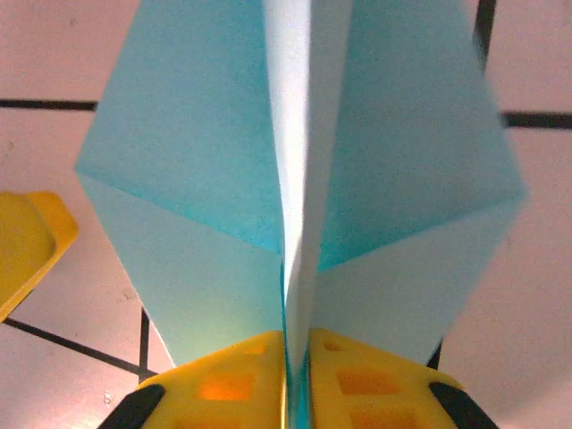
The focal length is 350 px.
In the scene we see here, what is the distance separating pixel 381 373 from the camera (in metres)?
0.069

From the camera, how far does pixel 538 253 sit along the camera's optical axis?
0.279 feet

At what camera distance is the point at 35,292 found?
157 millimetres

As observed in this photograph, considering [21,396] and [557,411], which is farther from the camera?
[21,396]

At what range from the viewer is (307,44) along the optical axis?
98 millimetres

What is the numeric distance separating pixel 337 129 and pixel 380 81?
0.016m

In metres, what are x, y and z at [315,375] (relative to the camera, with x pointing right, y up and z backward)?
(0.006, -0.030, -0.067)

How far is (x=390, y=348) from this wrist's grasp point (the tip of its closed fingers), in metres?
0.027

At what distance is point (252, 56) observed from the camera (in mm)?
108

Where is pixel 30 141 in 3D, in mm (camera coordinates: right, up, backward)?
(-109, 33, -149)

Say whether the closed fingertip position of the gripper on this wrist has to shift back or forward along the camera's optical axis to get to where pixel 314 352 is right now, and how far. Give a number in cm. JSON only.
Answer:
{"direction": "back", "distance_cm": 1.7}

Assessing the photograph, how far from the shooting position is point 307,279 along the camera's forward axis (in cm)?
10.0

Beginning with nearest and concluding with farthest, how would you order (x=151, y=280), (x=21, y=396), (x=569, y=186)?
(x=569, y=186), (x=151, y=280), (x=21, y=396)

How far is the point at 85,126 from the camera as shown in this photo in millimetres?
137

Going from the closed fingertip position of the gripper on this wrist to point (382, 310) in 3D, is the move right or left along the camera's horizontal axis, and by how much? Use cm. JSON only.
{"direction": "right", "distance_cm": 2.4}

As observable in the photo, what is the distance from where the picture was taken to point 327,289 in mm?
100

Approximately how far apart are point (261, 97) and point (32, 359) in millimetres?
159

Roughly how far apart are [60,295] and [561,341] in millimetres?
177

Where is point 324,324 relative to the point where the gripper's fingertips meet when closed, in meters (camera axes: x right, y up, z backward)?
(0.009, 0.004, -0.007)

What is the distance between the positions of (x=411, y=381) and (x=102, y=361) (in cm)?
13.1

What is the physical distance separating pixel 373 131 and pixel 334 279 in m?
0.042

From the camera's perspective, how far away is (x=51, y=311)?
15.4 centimetres

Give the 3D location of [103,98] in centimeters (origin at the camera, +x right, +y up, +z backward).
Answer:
(-6.9, 4.5, -13.2)

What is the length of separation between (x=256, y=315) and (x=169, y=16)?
0.340 ft

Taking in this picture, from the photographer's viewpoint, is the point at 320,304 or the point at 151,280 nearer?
the point at 320,304

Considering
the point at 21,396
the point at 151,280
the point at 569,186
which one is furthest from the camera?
the point at 21,396

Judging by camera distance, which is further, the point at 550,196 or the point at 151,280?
the point at 151,280
